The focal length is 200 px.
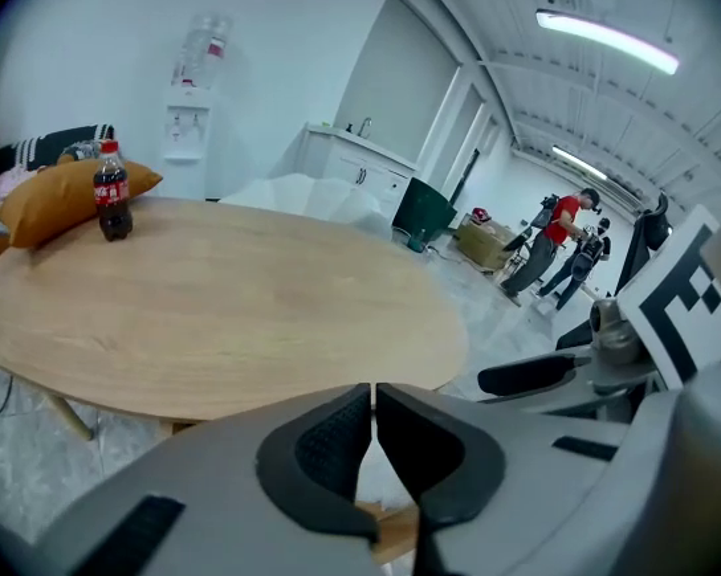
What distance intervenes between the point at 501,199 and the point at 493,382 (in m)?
5.44

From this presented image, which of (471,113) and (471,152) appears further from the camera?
(471,152)

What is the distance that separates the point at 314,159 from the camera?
4.343 feet

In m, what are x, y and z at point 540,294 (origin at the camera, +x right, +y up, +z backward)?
(3.186, -0.117, -2.798)

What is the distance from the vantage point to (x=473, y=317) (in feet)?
4.52

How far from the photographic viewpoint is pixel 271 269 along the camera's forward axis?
29.9 cm

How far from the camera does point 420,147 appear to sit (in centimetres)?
229.0

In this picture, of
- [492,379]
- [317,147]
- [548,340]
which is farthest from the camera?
[548,340]

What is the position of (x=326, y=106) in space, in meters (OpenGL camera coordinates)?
(-0.296, 1.493, -1.306)

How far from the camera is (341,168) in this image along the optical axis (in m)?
1.32

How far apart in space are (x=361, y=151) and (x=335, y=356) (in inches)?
60.51

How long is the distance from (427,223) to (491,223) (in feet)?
4.86

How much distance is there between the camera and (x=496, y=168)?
11.284ft

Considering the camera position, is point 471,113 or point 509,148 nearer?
point 471,113

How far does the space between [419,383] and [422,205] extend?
86.08 inches

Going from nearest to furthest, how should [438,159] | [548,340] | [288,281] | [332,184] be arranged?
[288,281], [332,184], [548,340], [438,159]

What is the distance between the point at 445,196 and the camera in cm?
325.4

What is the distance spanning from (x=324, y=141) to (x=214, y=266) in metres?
1.39

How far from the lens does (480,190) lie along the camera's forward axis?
11.931 ft

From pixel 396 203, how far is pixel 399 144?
90.2 centimetres

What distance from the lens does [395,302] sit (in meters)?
0.34

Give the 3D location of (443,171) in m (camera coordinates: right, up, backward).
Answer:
(1.355, 1.948, -2.883)

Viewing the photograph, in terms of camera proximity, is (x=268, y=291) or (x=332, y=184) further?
(x=332, y=184)
